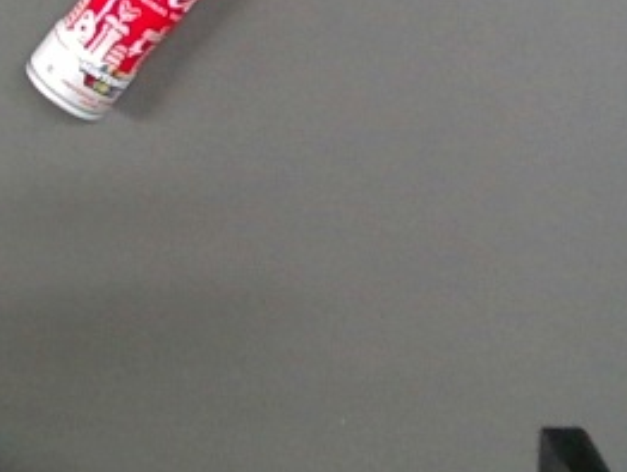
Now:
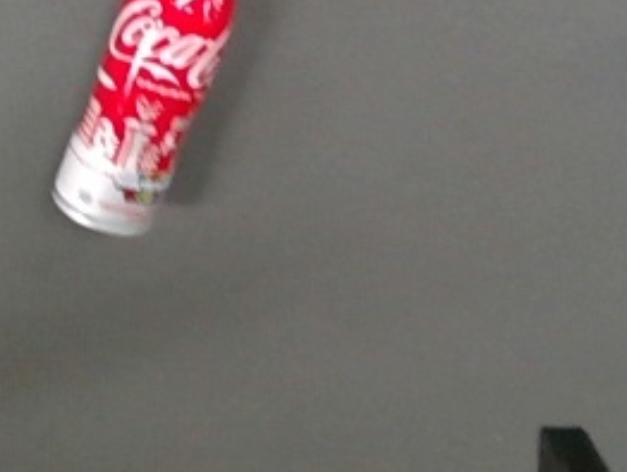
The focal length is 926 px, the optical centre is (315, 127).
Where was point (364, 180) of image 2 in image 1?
[293, 145]
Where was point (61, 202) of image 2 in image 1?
[30, 69]
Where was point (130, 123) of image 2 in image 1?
[110, 19]
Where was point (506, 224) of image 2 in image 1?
[403, 223]
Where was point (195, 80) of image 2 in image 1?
[174, 1]
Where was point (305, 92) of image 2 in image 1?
[265, 51]
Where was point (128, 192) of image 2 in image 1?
[88, 77]
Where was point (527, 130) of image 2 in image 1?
[444, 145]
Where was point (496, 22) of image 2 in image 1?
[443, 42]
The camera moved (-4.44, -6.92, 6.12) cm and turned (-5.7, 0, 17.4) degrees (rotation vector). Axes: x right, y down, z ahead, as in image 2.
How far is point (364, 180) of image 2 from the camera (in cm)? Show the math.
Same point in image 1: (293, 145)
Lens distortion: small
Without the rotation = (293, 145) rotated by (5.7, 0, -17.4) degrees = (285, 60)
Parallax in y = 60 - 180 = -120 px
Pixels from centre = 60 - 127 = -67 px
Depth = (focal length · move down - pixels from centre · move ahead) / parallax = (926 · (-6.92) - (-67) · 6.12) / (-120) = (-6407.92 - (-410.04)) / (-120) = -5997.88 / (-120) = 50.0 cm
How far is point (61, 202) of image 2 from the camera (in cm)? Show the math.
Same point in image 1: (30, 69)
Lens distortion: small
Without the rotation = (30, 69) rotated by (5.7, 0, -17.4) degrees = (10, 66)
Parallax in y = 66 - 202 = -136 px
Pixels from centre = 66 - 127 = -61 px
Depth = (focal length · move down - pixels from centre · move ahead) / parallax = (926 · (-6.92) - (-61) · 6.12) / (-136) = (-6407.92 - (-373.32)) / (-136) = -6034.6 / (-136) = 44.4 cm
